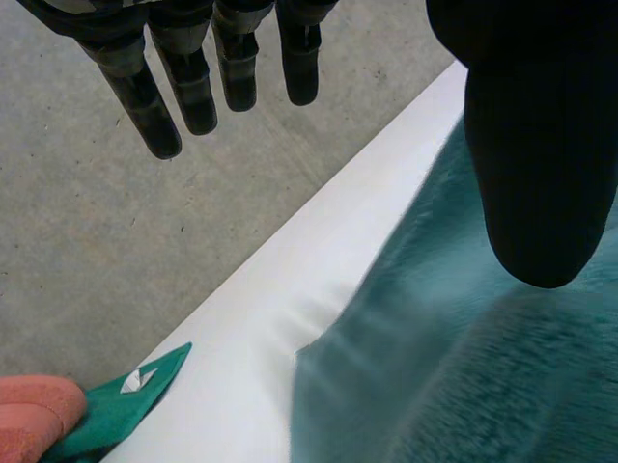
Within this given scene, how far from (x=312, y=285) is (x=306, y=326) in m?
0.059

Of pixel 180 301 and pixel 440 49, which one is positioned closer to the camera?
pixel 180 301

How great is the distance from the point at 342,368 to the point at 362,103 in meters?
0.518

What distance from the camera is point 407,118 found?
0.608 meters

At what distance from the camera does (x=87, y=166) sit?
49.1 centimetres

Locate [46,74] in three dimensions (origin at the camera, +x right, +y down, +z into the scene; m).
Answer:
(-0.326, -0.199, 0.465)

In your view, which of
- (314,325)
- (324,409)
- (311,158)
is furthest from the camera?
(311,158)

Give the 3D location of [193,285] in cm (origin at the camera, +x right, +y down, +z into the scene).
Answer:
(-17.1, 7.4, 55.8)

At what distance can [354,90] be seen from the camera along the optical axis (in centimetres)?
63.8

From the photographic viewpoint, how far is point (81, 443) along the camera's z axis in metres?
0.346

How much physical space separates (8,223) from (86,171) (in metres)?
0.109

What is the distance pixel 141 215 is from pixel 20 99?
0.635 feet

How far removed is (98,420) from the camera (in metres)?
0.369

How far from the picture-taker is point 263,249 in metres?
0.568

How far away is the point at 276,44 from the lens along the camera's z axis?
1.891ft

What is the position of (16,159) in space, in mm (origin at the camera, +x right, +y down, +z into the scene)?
(-359, -92, 460)

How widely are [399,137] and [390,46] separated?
21.4 cm

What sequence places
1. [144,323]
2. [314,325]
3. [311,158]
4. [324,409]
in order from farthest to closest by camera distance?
1. [311,158]
2. [144,323]
3. [314,325]
4. [324,409]

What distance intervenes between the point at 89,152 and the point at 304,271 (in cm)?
32.9

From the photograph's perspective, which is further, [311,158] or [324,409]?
[311,158]

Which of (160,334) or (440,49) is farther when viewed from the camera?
(440,49)

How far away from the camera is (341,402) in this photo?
0.704 feet

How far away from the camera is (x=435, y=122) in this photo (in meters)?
0.502
